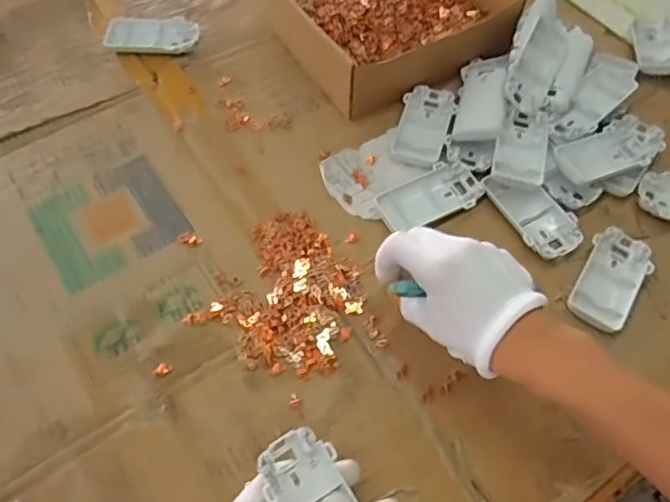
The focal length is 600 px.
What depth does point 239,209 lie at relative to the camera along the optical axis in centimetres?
52.3

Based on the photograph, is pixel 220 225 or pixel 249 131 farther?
pixel 249 131

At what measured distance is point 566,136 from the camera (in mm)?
563

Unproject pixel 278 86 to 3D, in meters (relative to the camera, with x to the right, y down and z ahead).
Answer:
(-0.057, -0.166, 0.606)

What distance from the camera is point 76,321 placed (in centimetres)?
46.5

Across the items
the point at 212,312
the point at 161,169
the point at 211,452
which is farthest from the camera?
the point at 161,169

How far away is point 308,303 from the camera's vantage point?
0.48 meters

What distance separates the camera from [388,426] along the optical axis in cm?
43.9

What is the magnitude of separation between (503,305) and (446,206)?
0.17m

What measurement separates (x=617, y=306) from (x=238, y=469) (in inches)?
12.72

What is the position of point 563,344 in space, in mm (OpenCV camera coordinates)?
(141, 58, 372)

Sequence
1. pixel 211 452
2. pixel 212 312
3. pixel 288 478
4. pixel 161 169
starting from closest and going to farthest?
pixel 288 478
pixel 211 452
pixel 212 312
pixel 161 169

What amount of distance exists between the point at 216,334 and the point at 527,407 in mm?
241

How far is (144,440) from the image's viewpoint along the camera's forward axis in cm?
42.7

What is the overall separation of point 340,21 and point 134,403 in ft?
1.31

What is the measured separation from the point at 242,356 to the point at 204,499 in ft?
0.34

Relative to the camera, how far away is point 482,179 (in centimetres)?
53.9

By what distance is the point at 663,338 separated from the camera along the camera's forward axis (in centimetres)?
48.6

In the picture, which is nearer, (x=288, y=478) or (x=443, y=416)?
(x=288, y=478)

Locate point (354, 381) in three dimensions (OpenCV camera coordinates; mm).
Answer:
(15, 99, 454)

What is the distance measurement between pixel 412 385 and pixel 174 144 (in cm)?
30.8

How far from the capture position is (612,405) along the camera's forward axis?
0.36 m

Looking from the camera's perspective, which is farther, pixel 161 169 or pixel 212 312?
pixel 161 169
